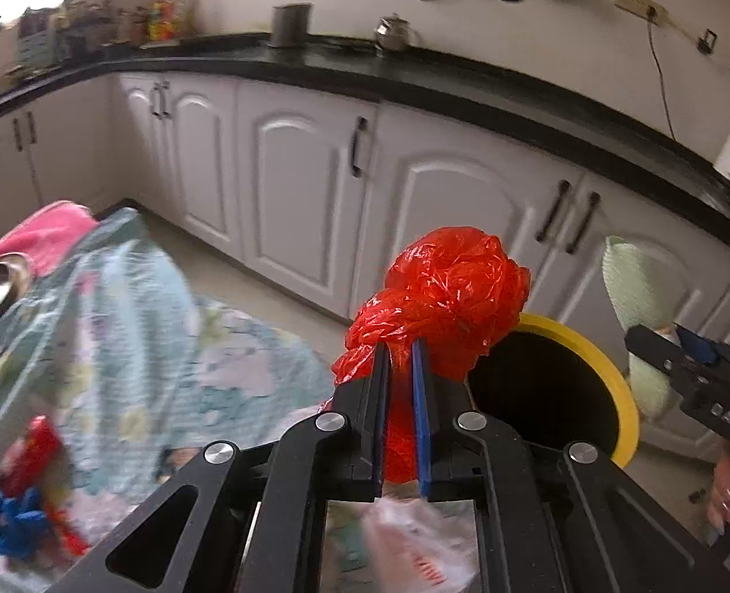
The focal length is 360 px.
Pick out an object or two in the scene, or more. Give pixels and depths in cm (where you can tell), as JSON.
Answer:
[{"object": "pale plastic wrapper", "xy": [420, 561], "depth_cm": 17.9}, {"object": "black countertop", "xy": [455, 75]}, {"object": "crumpled red plastic bag", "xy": [443, 295], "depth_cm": 13.6}, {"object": "patterned cloth", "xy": [177, 330], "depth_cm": 31.9}]

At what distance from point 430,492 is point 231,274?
1236 mm

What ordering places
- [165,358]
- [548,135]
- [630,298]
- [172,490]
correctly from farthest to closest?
[548,135]
[165,358]
[630,298]
[172,490]

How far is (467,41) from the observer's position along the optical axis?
0.88 metres

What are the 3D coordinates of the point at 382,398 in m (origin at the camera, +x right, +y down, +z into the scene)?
(0.004, 0.027, 0.091)

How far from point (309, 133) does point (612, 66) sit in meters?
0.90

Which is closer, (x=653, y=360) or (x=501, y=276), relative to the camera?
(x=501, y=276)

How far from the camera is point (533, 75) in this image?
843mm

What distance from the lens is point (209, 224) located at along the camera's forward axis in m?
1.10

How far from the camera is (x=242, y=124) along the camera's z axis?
79.0 centimetres

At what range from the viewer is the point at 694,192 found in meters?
0.39

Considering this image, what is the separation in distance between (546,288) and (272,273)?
2.532 feet

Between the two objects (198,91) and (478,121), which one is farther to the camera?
(198,91)

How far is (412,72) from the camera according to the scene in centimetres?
66.4

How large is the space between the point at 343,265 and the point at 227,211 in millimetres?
426

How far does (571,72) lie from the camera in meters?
0.77

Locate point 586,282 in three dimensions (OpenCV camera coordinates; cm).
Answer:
(42.6, -2.1, 59.4)

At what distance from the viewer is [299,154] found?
0.76 m
